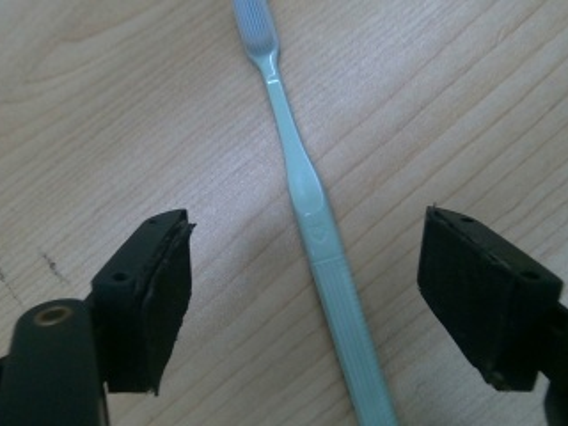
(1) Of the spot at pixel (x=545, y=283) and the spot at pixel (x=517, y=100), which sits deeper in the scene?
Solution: the spot at pixel (x=517, y=100)
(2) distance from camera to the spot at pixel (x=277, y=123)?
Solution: 140 mm
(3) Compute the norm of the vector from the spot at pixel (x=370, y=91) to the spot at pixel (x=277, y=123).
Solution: 35 mm
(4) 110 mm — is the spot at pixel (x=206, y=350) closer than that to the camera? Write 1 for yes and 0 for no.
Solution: 0
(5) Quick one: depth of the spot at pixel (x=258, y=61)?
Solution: 139 mm
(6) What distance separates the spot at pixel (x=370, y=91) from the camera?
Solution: 139 mm
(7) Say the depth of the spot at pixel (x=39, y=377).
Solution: 52 mm
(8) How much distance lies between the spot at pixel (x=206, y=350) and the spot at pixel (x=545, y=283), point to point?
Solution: 114 mm
